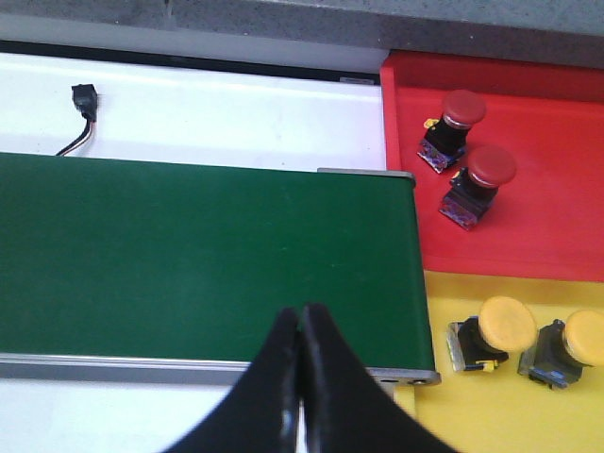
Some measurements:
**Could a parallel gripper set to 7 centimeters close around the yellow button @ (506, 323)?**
yes

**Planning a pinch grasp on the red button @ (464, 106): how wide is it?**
~3.7 centimeters

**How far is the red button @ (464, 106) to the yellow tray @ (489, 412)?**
~24.6 centimeters

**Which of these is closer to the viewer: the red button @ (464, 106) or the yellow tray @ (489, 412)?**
the yellow tray

